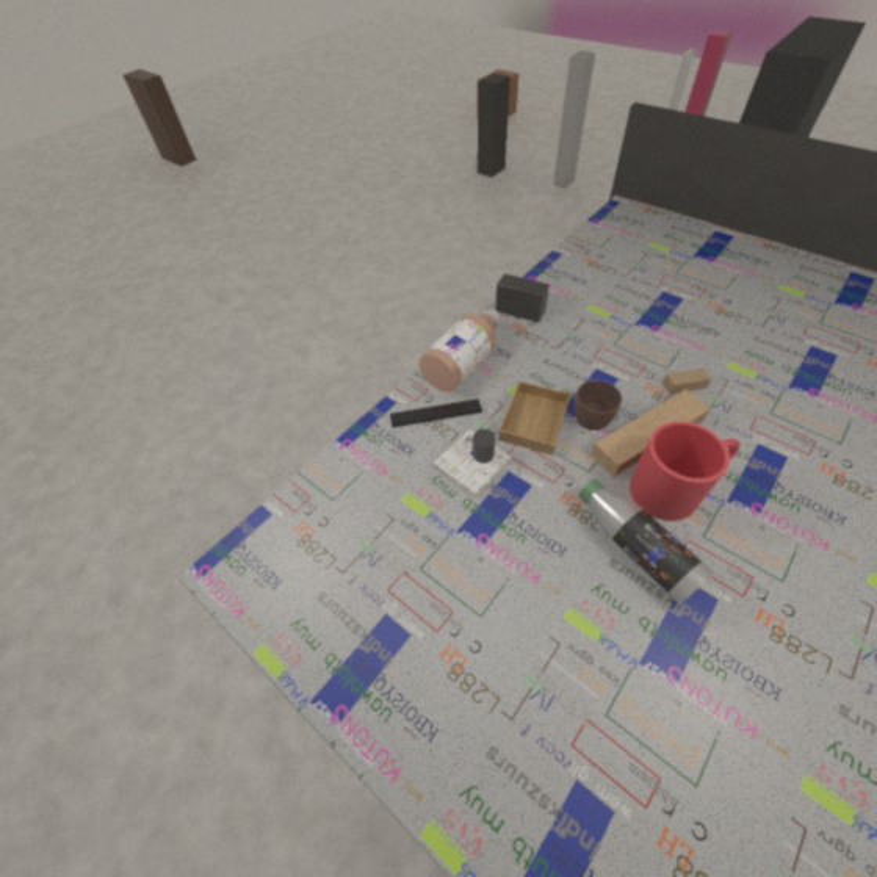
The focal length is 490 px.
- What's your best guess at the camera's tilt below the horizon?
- 53°
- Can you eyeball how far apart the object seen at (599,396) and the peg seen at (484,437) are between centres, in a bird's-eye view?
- 0.168 m
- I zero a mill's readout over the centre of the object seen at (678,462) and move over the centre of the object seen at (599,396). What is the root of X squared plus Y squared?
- 0.137 m
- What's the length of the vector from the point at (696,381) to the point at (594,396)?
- 0.145 m
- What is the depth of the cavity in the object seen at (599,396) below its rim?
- 0.040 m
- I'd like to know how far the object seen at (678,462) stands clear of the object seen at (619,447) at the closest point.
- 0.008 m
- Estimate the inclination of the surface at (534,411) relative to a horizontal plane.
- 0°
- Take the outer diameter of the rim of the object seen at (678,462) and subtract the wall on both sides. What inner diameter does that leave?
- 0.073 m
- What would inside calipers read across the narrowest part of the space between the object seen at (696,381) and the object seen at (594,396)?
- 0.093 m
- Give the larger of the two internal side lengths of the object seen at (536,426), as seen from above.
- 0.092 m
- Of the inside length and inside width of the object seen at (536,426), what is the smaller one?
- 0.070 m
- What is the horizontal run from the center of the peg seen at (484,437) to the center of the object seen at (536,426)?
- 0.097 m
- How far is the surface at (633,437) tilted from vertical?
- 90°
